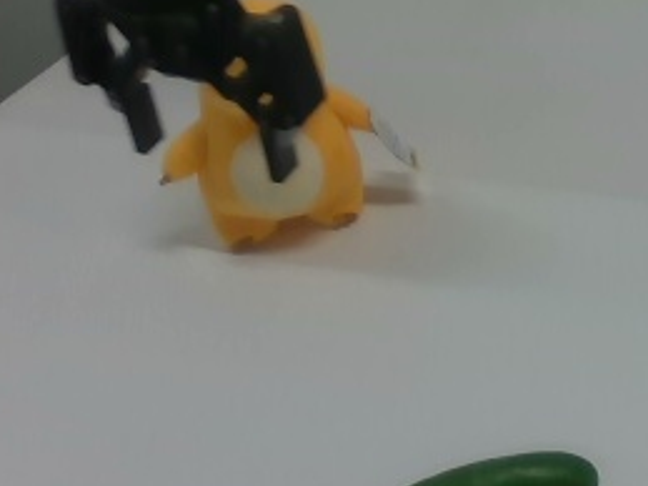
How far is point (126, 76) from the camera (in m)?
0.829
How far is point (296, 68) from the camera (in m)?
0.789
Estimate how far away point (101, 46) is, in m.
0.861
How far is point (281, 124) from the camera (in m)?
0.813
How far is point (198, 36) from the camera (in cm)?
79.2
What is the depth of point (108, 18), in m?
0.816
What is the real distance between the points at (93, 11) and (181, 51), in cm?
6.9
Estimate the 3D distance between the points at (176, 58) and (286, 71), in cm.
7.0
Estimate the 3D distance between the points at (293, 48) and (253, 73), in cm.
3.2
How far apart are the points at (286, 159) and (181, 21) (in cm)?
9.4
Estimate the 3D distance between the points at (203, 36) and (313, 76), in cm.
6.1
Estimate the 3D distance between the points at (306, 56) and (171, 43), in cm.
7.4
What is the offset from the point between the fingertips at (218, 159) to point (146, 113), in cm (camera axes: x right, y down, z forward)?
-4.2, -2.6, 0.4
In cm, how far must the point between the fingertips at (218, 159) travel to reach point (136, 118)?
5.2
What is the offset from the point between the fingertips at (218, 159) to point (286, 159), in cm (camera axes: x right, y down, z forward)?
4.3, 0.2, -3.7
